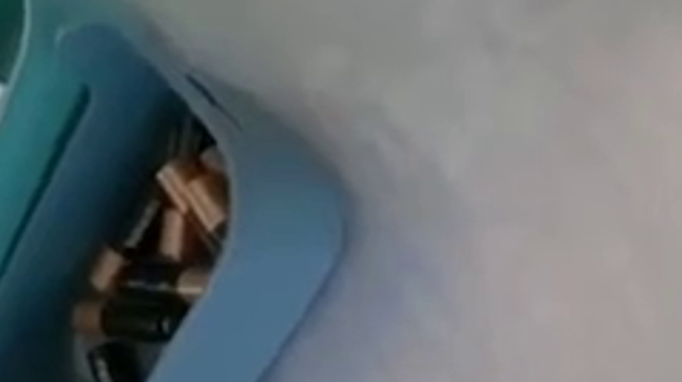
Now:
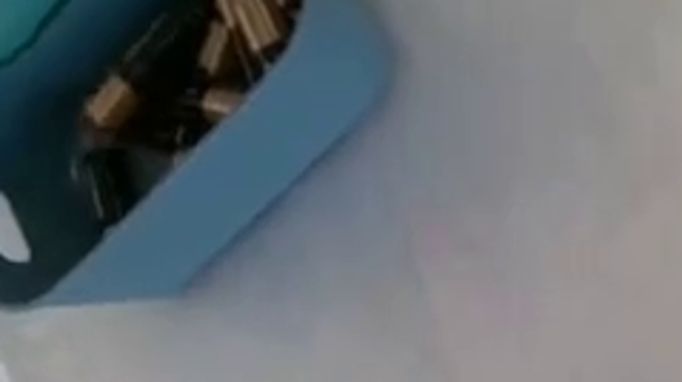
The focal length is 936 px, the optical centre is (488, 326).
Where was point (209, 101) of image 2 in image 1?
[182, 284]
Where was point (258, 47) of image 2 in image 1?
[211, 226]
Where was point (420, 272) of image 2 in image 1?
out of view
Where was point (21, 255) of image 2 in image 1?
out of view
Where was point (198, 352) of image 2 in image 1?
out of view
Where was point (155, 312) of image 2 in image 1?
out of view
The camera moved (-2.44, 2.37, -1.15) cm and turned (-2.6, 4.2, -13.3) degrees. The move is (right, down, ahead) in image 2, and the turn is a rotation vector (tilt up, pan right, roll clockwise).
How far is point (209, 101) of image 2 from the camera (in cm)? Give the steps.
In image 1: (182, 284)
Lens distortion: small
Corrected for the turn = (182, 284) rotated by (2.6, -4.2, 13.3) degrees = (127, 160)
Shift in x = 127 - 209 = -82 px
Pixels from centre = 127 - 488 = -361 px
Depth = (focal length · move right - pixels from centre · move ahead) / shift = (936 · (-2.44) - (-361) · (-1.15)) / (-82) = (-2283.84 - 415.15) / (-82) = -2698.99 / (-82) = 32.9 cm
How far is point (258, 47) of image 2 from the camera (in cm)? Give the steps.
In image 1: (211, 226)
Lens distortion: small
Corrected for the turn = (211, 226) rotated by (2.6, -4.2, 13.3) degrees = (170, 109)
Shift in x = 170 - 258 = -88 px
Pixels from centre = 170 - 488 = -318 px
Depth = (focal length · move right - pixels from centre · move ahead) / shift = (936 · (-2.44) - (-318) · (-1.15)) / (-88) = (-2283.84 - 365.7) / (-88) = -2649.54 / (-88) = 30.1 cm
